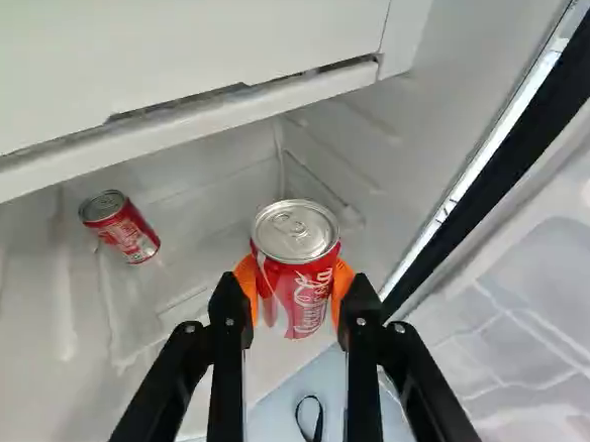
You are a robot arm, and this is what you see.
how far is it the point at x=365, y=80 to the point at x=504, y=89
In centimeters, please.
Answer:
10.9 centimeters.
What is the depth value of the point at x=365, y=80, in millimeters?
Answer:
216 millimeters.
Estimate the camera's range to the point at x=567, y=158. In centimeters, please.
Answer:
15.2 centimeters.
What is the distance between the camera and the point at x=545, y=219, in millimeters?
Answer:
167 millimeters.
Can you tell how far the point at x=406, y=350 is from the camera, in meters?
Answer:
0.112 meters.
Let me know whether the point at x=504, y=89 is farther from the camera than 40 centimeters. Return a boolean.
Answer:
False
